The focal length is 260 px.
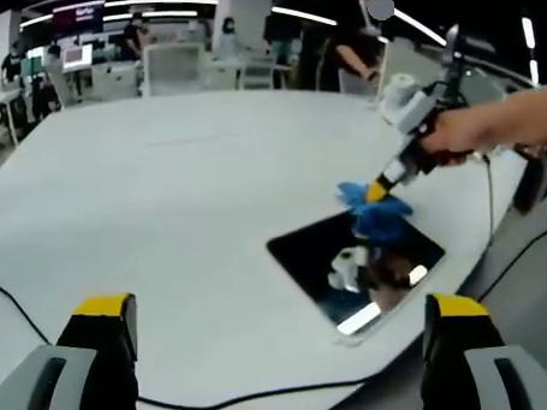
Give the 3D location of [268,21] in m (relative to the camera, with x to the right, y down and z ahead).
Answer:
(-0.074, -2.794, 3.168)

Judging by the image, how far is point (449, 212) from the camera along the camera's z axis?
1.392ft

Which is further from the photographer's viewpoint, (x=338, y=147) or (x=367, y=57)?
(x=367, y=57)

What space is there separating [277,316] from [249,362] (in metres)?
0.056

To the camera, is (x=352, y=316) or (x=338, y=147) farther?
(x=338, y=147)

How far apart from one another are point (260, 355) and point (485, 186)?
755 mm

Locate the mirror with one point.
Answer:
[356, 263]

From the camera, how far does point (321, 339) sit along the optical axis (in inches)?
8.48

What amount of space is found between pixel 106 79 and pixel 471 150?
3118 millimetres

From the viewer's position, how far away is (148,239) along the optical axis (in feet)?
0.971

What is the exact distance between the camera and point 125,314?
8.2cm

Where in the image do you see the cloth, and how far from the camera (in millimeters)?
(374, 208), 357 millimeters

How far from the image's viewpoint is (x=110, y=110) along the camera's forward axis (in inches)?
31.48

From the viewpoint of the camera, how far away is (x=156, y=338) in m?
0.194

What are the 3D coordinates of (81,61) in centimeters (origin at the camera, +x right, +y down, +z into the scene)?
(-215.9, -153.3, 189.3)

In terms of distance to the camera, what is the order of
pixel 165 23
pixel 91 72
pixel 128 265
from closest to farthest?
pixel 128 265, pixel 91 72, pixel 165 23

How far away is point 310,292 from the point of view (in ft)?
0.846

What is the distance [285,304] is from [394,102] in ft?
0.935

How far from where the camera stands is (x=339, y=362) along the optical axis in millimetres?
196
